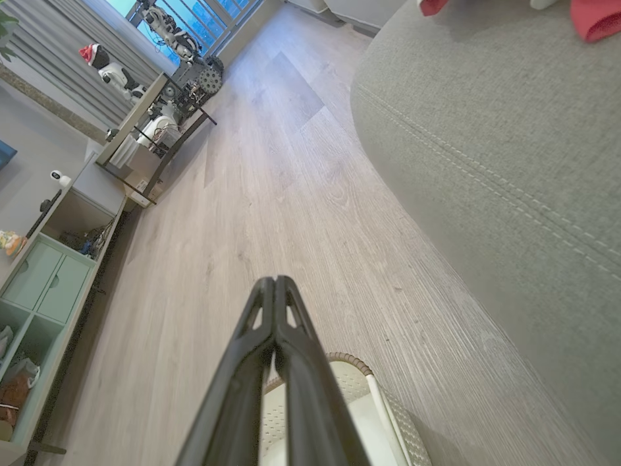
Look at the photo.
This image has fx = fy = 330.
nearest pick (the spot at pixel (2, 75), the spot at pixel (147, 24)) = the spot at pixel (2, 75)
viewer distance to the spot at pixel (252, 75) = 2.42 meters
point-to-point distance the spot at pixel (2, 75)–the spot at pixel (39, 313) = 2.27 meters
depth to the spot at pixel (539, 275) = 0.20 meters
